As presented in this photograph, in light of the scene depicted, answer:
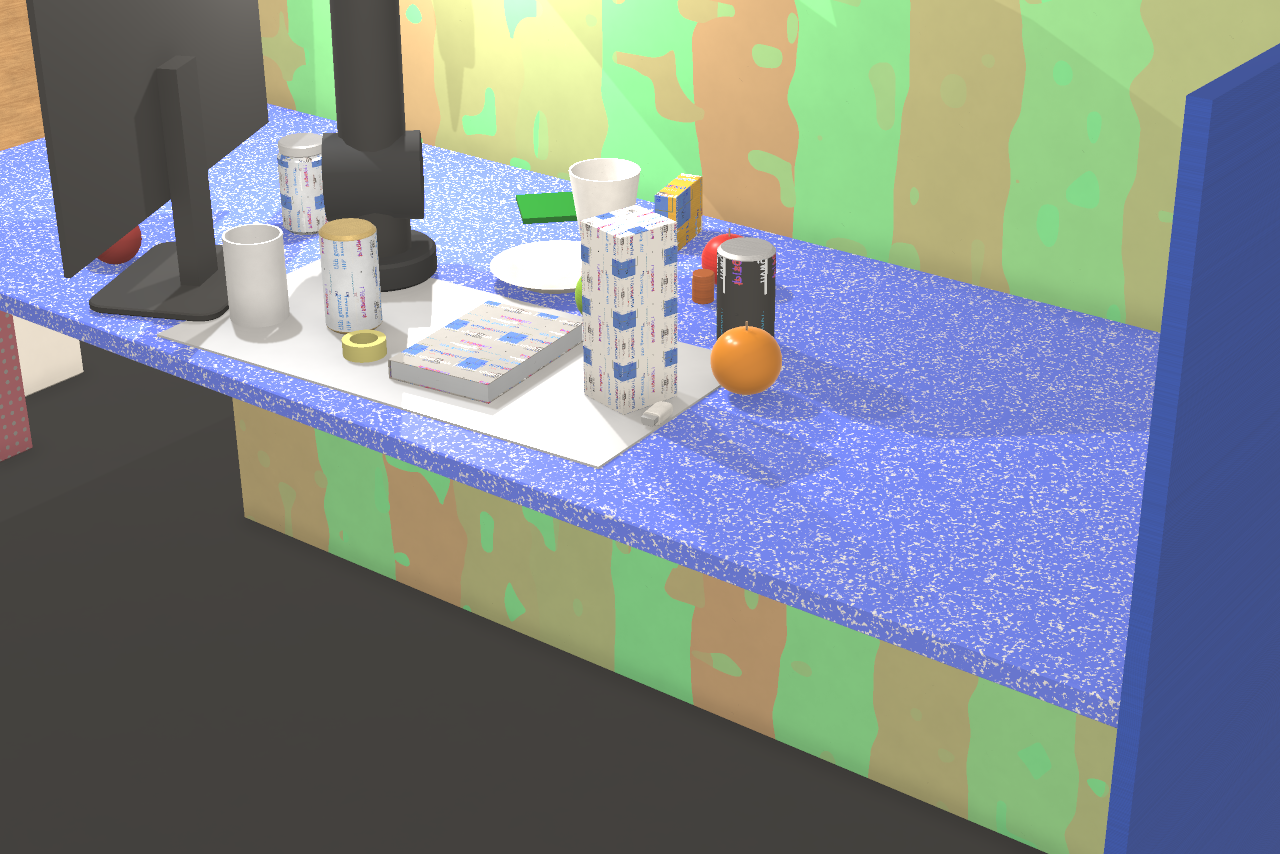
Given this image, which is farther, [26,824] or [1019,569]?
[26,824]

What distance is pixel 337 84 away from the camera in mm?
2501

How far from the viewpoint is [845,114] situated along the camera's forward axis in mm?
2588

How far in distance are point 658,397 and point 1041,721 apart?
811 millimetres

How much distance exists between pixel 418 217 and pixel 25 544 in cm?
138.8

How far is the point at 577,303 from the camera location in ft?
7.966

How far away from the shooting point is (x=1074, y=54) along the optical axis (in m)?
2.365

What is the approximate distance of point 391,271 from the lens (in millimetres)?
2535

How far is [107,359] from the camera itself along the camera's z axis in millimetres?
4294

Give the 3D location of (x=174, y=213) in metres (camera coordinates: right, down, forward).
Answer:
(-0.557, -0.255, 2.508)

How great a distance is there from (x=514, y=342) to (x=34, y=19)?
612 mm

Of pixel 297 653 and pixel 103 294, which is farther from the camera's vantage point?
pixel 297 653

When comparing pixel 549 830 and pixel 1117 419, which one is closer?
pixel 1117 419

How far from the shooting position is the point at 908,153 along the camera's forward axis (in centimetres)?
255.1

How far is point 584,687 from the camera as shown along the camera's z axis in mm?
3182

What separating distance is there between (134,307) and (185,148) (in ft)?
0.648

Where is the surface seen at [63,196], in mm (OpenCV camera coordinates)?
(-617, -247, 2246)
